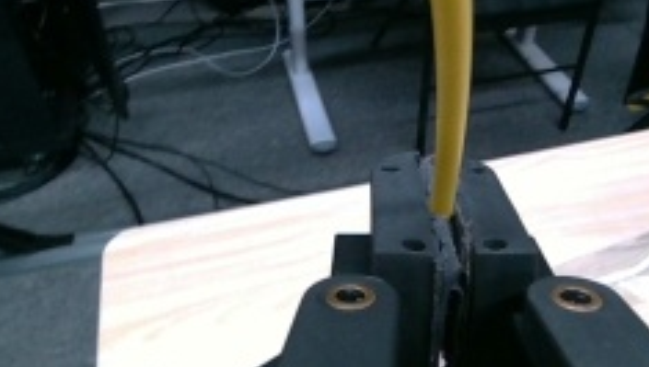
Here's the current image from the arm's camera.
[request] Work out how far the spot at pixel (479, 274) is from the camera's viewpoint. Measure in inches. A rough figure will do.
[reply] 3in
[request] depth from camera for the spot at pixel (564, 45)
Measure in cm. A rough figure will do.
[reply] 199cm
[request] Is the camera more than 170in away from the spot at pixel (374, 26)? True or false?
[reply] False
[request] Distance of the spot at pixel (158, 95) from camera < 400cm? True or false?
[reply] True
